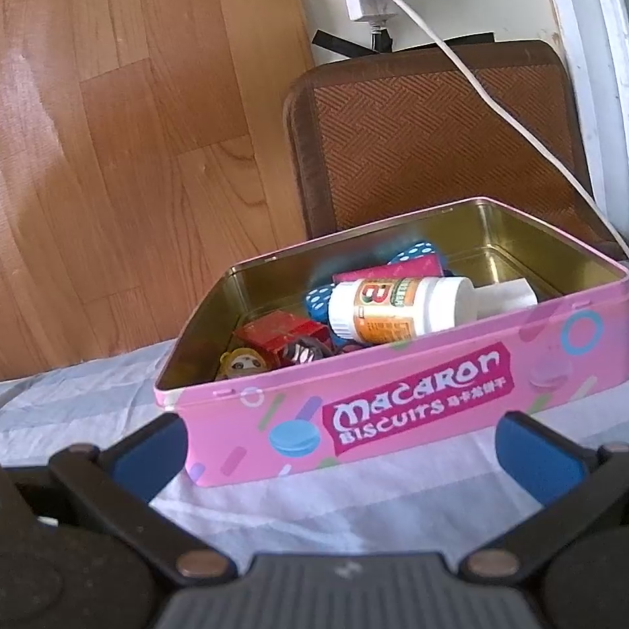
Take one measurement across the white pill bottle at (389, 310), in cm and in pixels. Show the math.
Physical size ≈ 10.8 cm
Edge pixels: (328, 312), (477, 309)
Size in the image = √((477 - 328)² + (312 - 309)²) = 149 px
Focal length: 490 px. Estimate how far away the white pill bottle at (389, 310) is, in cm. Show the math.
Distance = focal length · physical size / size in the image = 490 · 10.8 / 149 = 35.5 cm
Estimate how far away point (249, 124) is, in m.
0.501
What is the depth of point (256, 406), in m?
0.255
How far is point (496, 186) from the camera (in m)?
0.557
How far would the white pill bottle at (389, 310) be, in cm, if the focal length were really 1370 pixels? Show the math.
Distance = focal length · physical size / size in the image = 1370 · 10.8 / 149 = 99.3 cm
